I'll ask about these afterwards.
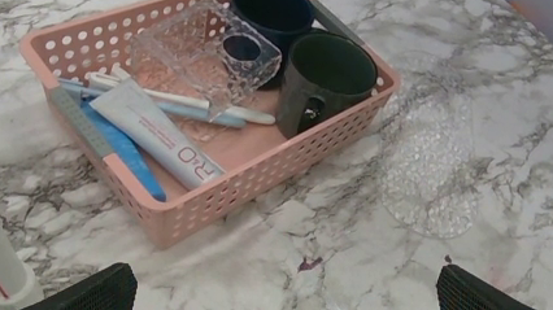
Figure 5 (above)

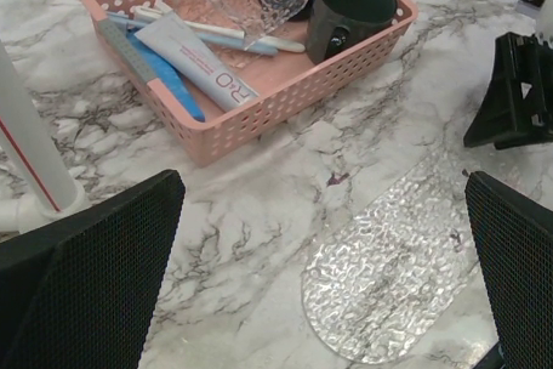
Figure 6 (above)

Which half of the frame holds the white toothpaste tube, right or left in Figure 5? left
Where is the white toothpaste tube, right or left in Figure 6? left
